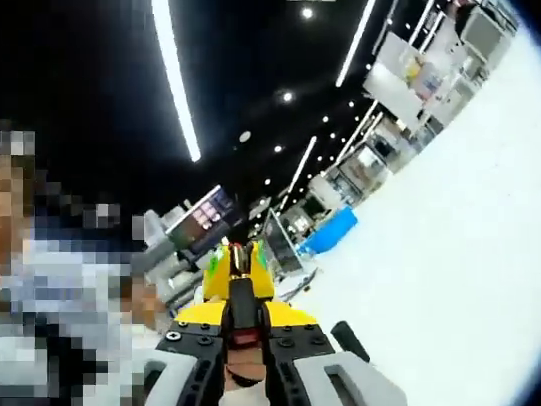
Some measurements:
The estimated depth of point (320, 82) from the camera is 3.73 metres.
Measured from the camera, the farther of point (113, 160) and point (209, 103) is point (209, 103).
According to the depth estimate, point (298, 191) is 5.54 metres from the camera.
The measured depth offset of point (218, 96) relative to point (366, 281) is 2.32 metres.
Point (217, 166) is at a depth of 3.90 metres.
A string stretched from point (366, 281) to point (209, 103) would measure 2.98 metres.
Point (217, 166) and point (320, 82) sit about 2.72 metres from each other.
